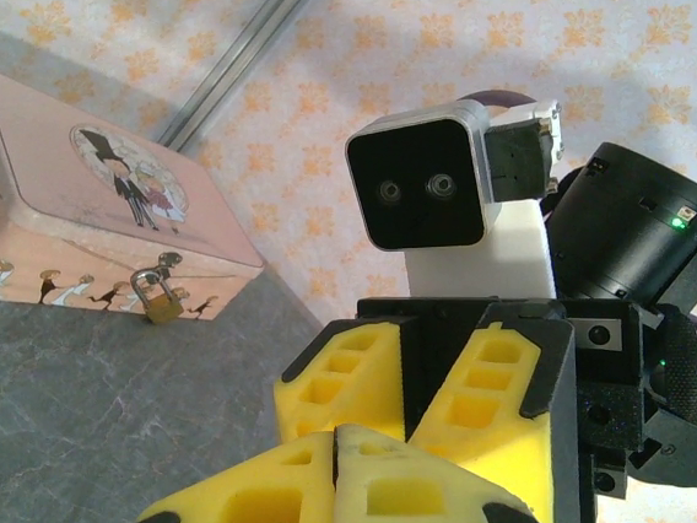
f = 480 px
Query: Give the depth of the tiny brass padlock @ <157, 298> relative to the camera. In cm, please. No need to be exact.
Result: 43
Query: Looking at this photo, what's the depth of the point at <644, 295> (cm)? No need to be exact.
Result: 20
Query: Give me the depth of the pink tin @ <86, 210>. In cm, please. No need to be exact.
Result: 35
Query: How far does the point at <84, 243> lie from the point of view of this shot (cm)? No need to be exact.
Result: 34
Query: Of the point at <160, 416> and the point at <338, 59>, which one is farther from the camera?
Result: point at <338, 59>
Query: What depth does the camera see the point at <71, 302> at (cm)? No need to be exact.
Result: 38
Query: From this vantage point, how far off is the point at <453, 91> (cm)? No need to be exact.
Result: 68
